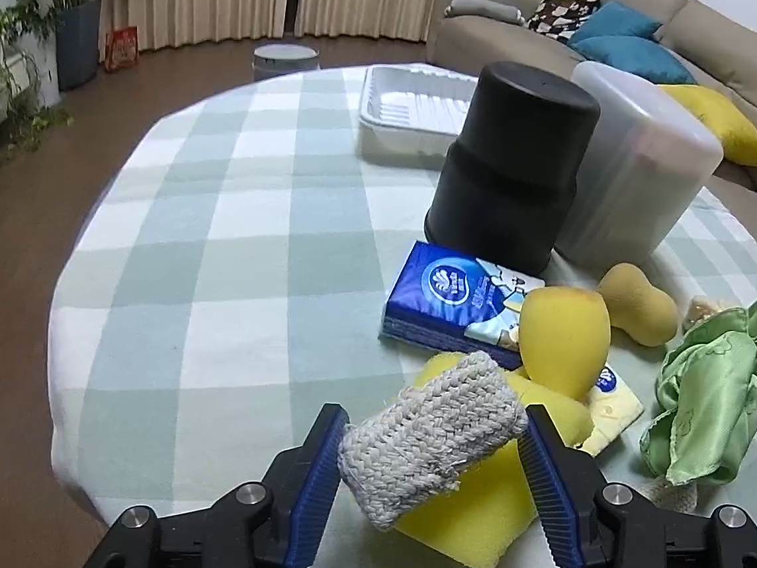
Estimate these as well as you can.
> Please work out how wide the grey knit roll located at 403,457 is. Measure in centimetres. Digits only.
2.9
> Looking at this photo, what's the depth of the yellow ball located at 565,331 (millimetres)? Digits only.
146
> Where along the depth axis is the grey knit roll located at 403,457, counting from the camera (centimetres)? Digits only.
10.0
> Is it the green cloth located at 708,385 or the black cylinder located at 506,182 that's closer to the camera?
green cloth
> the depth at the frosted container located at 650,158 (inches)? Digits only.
7.9
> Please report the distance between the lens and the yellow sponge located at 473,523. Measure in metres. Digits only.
0.115
